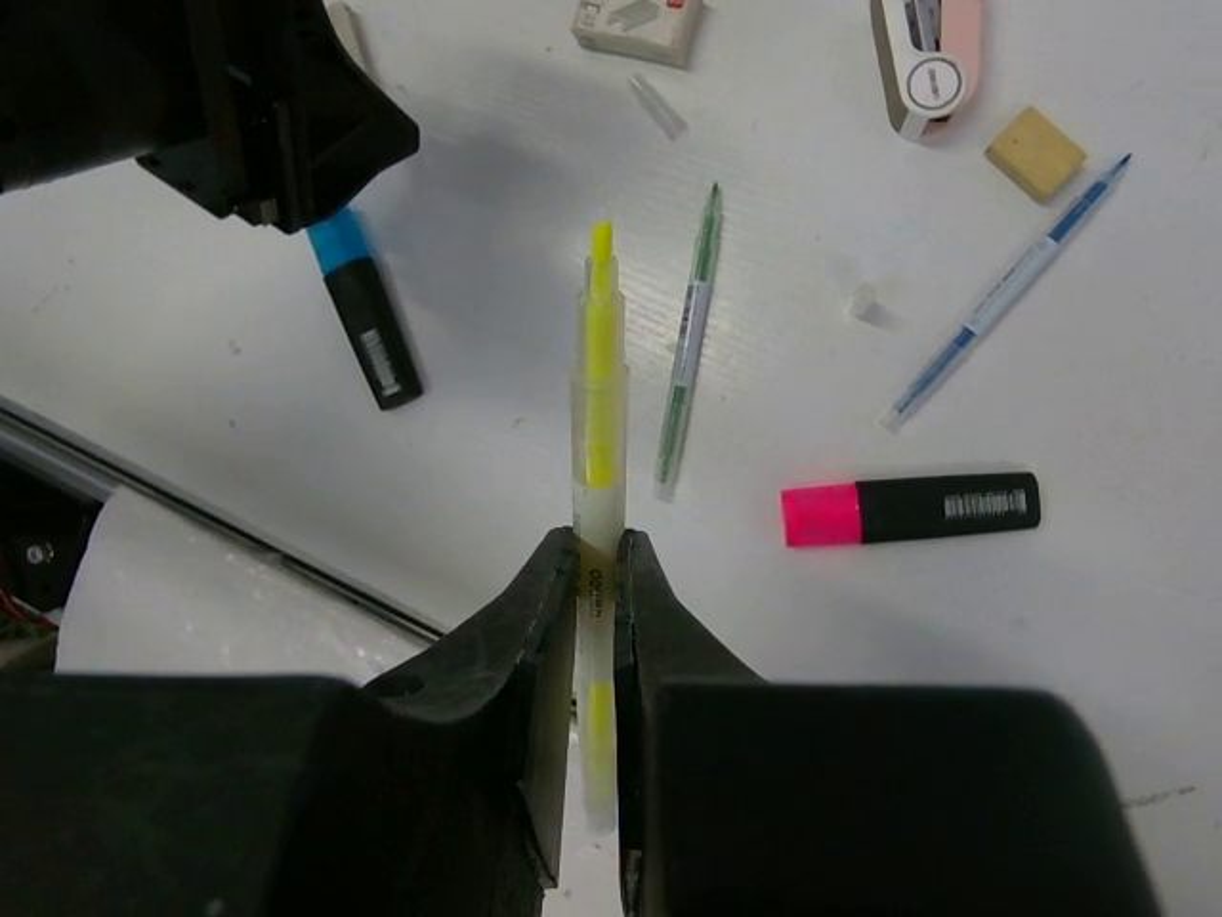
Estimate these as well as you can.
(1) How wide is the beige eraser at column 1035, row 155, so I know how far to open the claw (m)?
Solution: Approximately 0.03 meters.
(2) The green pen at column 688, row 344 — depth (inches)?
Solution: Looks like 13 inches.
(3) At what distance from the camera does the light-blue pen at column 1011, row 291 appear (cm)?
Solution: The light-blue pen at column 1011, row 291 sits about 31 centimeters away.
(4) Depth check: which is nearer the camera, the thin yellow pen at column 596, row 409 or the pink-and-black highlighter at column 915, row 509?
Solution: The nearer one is the thin yellow pen.
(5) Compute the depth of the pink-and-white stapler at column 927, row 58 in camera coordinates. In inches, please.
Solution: 12 inches or so.
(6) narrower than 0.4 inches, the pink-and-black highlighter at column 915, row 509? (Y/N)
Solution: N
